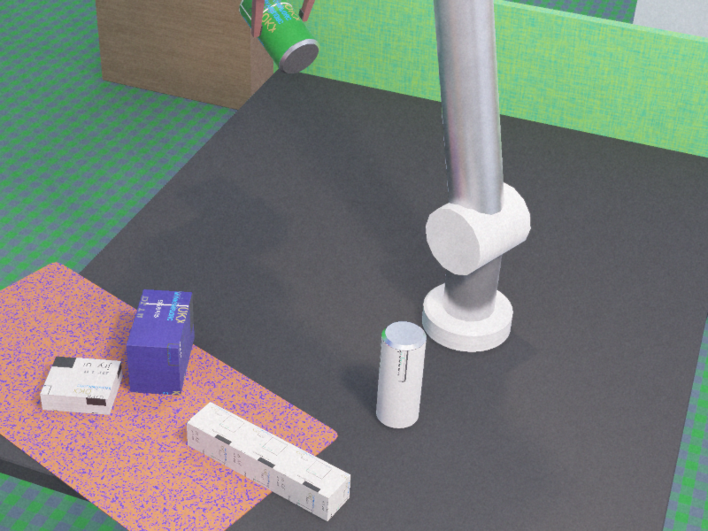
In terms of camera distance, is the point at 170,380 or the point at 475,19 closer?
the point at 475,19

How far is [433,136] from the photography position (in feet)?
6.744

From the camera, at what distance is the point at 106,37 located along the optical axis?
402.9cm

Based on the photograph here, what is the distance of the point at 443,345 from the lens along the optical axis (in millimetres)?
1585

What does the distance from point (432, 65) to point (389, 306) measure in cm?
63.8

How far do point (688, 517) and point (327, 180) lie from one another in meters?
1.236

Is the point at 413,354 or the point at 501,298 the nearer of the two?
the point at 413,354

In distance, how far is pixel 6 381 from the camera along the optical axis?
1.494 m

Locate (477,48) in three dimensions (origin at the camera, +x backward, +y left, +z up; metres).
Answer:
(-1.391, -0.146, 0.257)

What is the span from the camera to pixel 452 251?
1512 mm

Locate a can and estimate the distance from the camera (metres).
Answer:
(284, 35), 1.628 metres

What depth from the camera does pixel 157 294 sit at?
152.6 centimetres

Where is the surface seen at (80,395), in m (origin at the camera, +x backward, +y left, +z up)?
(-1.439, 0.334, -0.159)

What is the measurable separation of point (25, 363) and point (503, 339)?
0.632 meters

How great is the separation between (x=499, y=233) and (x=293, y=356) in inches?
12.51

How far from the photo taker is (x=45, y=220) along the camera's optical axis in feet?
11.203

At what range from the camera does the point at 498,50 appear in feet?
6.781

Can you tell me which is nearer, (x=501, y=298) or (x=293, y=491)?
(x=293, y=491)
